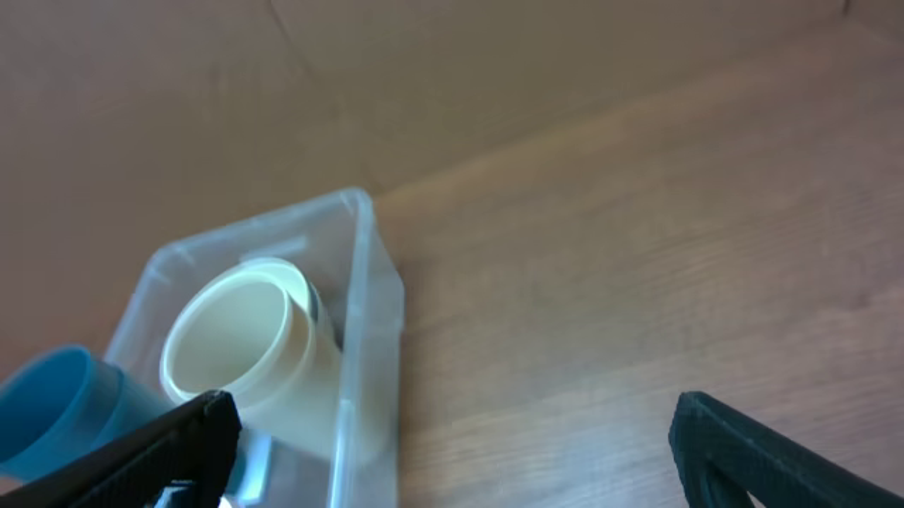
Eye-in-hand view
Q1. Estimate the camera's range to the blue cup. (Unit: m) Leave out the unit.
A1. 0.312

Q2. Does aligning the hand with the blue cup involve moving right? True or false?
A2. False

